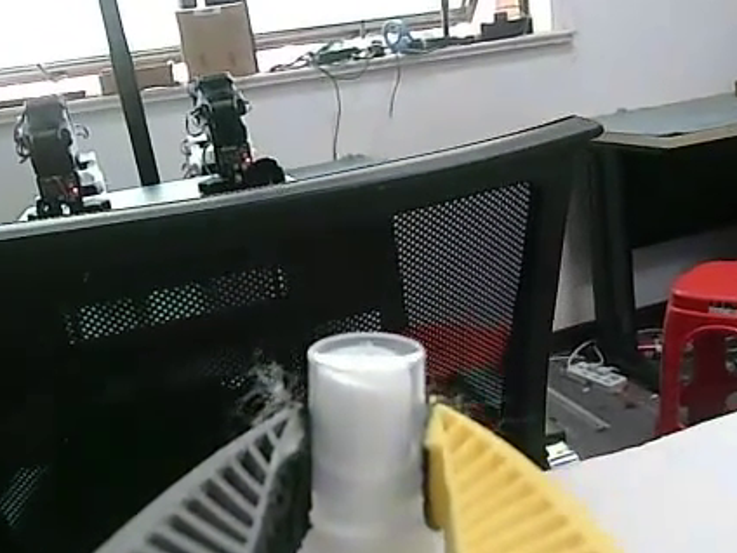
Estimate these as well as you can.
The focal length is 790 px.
Pixel (x=461, y=65) has a depth from the camera of 2.26 meters.
The distance separating pixel (x=689, y=186) and pixel (x=543, y=30) is roughly 0.64 meters.
The depth of pixel (x=711, y=331) is 1.81 meters.
Pixel (x=558, y=61) has a depth from the camera of 2.36 meters.
Along the camera's viewing axis, pixel (x=689, y=186) is 2.34 meters out.
The estimated depth of pixel (x=353, y=21) from the camera is 2.26 meters.
The range from the camera to pixel (x=543, y=30) is 2.35 meters.
The range from the camera to pixel (x=663, y=251) is 2.39 meters.
